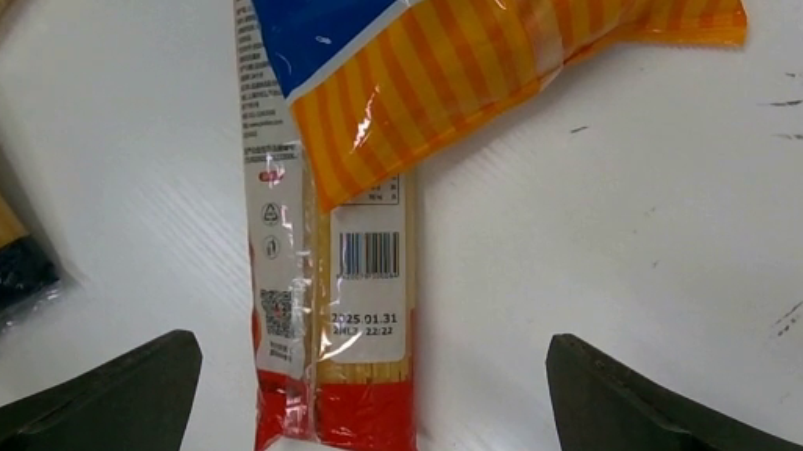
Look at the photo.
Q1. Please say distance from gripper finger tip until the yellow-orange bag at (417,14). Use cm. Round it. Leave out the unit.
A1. 13

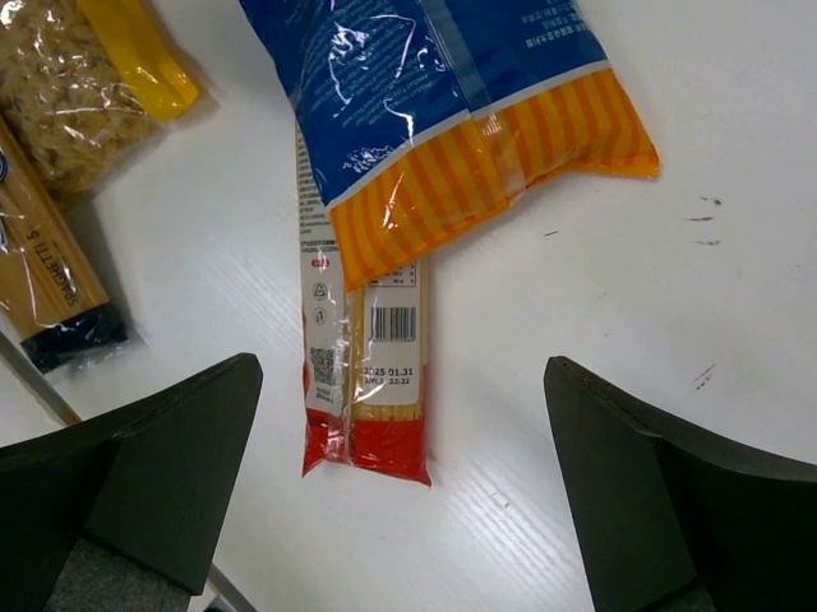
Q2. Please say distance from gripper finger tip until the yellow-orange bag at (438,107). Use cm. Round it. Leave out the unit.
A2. 15

